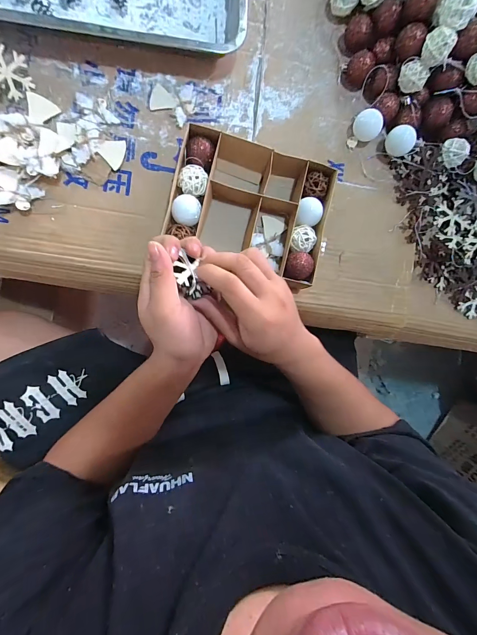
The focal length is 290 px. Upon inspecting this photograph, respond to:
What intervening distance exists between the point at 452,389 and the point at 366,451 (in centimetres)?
105.9

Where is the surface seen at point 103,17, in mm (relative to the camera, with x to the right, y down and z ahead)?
(-179, -400, 391)

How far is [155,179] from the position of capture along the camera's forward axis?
404 millimetres

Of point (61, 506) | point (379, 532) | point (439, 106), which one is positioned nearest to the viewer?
point (379, 532)

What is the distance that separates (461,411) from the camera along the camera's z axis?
3.696 ft

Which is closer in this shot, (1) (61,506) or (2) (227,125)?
(1) (61,506)

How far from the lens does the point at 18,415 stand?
0.418 metres

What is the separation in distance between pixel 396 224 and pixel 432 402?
1.070 metres

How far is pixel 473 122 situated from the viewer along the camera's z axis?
0.437m

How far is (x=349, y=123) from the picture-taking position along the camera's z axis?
43.5 cm

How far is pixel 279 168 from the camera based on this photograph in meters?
0.409

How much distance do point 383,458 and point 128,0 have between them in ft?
2.143

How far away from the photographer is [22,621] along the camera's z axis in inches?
6.86

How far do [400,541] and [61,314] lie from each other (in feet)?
2.499

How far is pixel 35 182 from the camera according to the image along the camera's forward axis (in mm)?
372

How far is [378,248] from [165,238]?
0.319 m

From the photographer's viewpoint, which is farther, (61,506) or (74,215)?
(74,215)

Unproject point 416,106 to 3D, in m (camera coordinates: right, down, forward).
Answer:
(0.251, -0.297, 0.415)

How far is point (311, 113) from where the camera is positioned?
1.412 ft

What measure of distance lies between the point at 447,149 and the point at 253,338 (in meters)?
0.408

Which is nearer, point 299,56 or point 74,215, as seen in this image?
point 74,215

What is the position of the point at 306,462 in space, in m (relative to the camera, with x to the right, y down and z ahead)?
(0.074, 0.158, 0.319)

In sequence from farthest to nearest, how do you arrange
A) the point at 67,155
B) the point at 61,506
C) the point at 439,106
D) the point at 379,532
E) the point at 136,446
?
the point at 439,106, the point at 67,155, the point at 136,446, the point at 61,506, the point at 379,532
